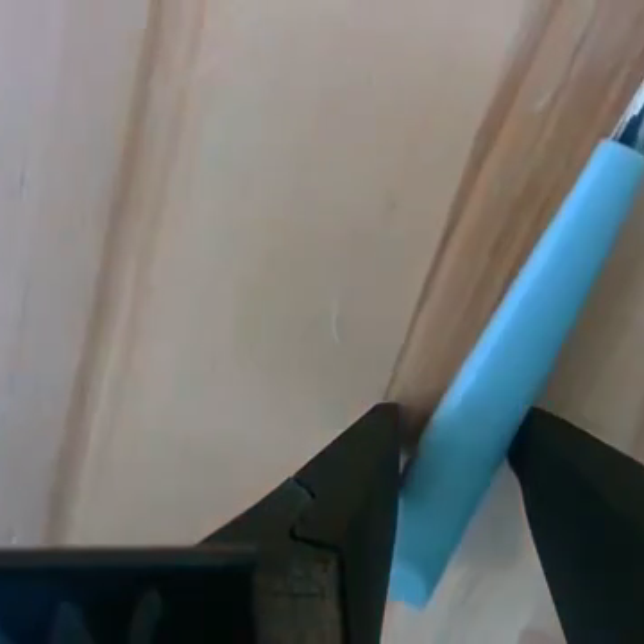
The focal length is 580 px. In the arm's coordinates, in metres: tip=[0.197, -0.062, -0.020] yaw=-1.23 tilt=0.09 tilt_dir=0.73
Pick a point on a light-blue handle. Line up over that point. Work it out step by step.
Light-blue handle: at (521, 340)
Going straight down, the gripper lands at: (463, 428)
Error right in the image ~ 0.008 m
Error up in the image ~ 0.020 m
Image right, in the arm's axes = (cos(yaw), sin(yaw)) = (cos(-1.23), sin(-1.23)) = (0.334, -0.942)
Image up, in the arm's axes = (-sin(yaw), cos(yaw)) = (0.942, 0.334)
Move = error right * image right + error up * image up = 0.008 * (0.334, -0.942) + 0.020 * (0.942, 0.334) = (0.022, -0.001) m
Target = tip + move = (0.197, -0.062) + (0.022, -0.001) = (0.219, -0.063) m
Length of the move = sqrt(0.022**2 + (-0.001)**2) = 0.022 m
Already lined up (within 0.02 m)? 0.022 >= 0.02, so no
